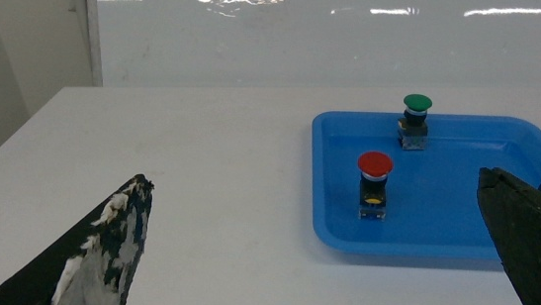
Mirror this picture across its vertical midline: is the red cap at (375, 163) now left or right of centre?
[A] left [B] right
A
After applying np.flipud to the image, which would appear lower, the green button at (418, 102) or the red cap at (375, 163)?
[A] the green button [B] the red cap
A
